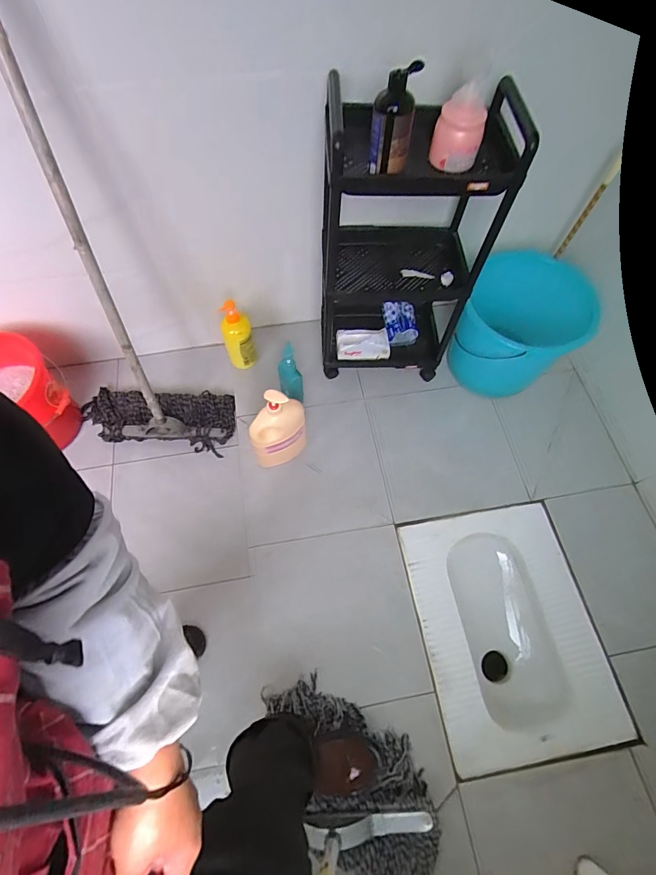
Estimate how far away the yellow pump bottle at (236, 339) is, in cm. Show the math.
Edges: (228, 299), (246, 369)
Actual span ≈ 21.6 cm
Span in the image = √((246 - 228)² + (369 - 299)²) = 72 px
Focal length ≈ 410 px
Distance = focal length · actual span / span in the image = 410 · 21.6 / 72 = 123.0 cm
